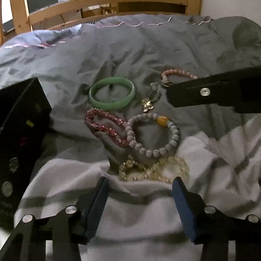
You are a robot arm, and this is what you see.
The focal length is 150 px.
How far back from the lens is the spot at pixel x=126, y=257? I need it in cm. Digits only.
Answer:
7.1
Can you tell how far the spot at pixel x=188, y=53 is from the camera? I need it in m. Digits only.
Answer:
0.303
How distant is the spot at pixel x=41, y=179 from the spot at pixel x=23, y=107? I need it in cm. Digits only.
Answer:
8.7
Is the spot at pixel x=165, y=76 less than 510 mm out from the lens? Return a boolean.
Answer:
True
